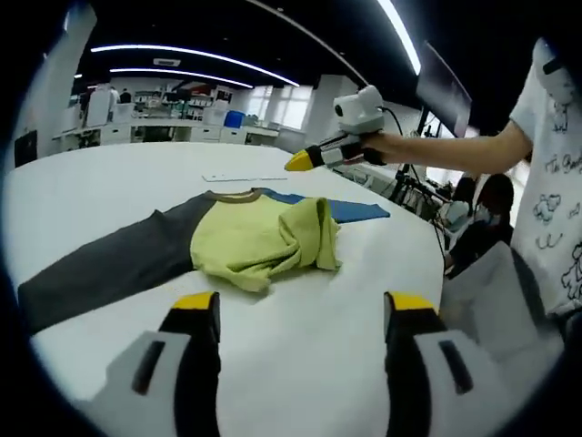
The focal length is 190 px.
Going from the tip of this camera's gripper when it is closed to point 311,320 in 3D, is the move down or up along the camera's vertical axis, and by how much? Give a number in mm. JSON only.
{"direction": "down", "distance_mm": 69}

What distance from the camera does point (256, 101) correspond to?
554.0 cm

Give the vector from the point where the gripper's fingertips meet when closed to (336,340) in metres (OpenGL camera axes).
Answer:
(0.042, -0.087, -0.051)

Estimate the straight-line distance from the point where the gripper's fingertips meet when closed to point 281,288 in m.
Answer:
0.113

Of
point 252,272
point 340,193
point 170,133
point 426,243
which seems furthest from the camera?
point 170,133

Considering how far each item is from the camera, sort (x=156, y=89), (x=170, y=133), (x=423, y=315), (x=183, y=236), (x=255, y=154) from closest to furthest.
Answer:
(x=423, y=315) → (x=183, y=236) → (x=255, y=154) → (x=170, y=133) → (x=156, y=89)

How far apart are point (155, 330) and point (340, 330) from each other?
0.648ft

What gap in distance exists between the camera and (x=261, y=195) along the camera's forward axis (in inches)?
17.76

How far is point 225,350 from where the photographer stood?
0.435ft

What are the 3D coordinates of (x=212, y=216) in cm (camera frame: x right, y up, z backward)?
(-15.5, -0.3, -31.7)

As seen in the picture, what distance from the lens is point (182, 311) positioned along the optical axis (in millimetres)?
73

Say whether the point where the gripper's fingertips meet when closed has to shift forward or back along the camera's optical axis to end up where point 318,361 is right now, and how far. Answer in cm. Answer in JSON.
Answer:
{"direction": "forward", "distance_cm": 2.2}

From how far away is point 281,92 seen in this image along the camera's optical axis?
5.180 meters

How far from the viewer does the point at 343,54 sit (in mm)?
2641

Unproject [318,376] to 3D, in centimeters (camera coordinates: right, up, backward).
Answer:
(1.8, -15.1, -13.1)

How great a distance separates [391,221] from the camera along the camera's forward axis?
585mm

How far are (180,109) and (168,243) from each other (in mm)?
6046

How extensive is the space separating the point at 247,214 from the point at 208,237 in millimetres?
106

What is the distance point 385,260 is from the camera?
1.156 feet

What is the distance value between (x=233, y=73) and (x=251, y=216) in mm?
6817

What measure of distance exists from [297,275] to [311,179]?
1.803 ft

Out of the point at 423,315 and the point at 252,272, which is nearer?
the point at 423,315

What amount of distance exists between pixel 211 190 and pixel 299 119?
17.610 feet

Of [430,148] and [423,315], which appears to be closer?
[423,315]

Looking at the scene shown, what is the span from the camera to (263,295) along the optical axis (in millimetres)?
209

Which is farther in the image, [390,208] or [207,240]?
[390,208]

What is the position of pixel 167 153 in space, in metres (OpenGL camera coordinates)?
(-0.520, 0.240, -0.599)
